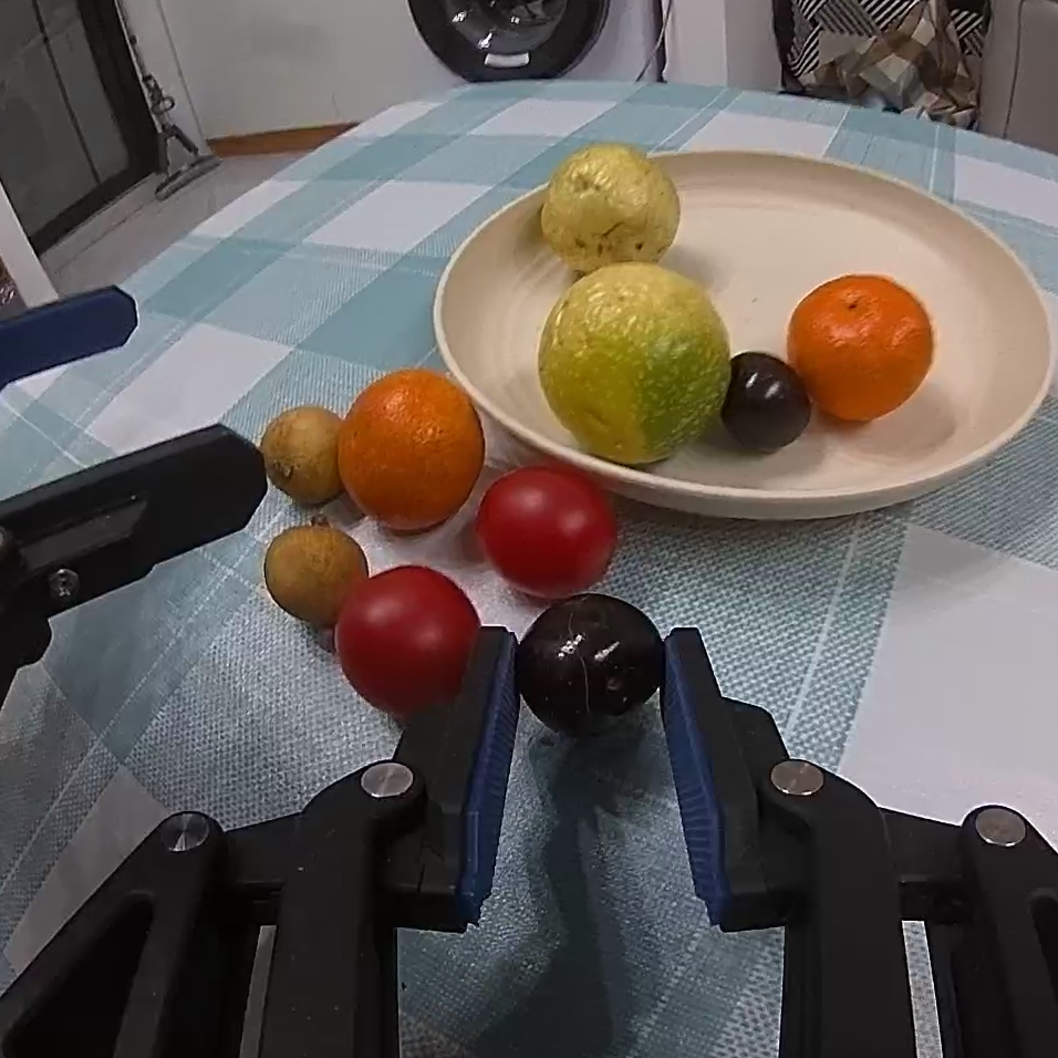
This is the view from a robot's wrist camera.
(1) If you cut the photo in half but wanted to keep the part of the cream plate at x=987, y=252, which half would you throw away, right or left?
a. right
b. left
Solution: b.
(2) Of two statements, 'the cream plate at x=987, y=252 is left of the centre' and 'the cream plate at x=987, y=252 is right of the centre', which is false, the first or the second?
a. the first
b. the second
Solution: a.
